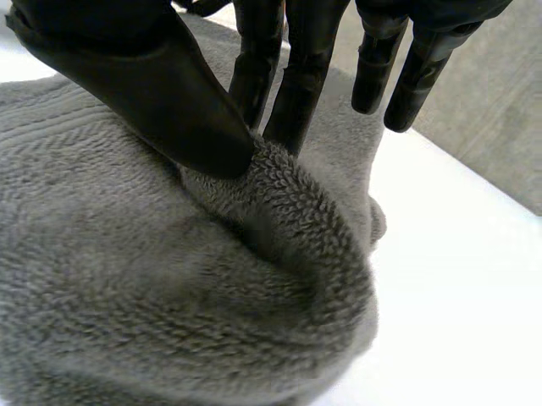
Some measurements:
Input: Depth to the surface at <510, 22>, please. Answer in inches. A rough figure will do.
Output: 22 inches
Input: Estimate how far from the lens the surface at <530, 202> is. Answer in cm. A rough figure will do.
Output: 56 centimeters
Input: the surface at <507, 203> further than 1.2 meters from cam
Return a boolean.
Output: False
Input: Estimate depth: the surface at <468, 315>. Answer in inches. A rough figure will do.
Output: 13 inches
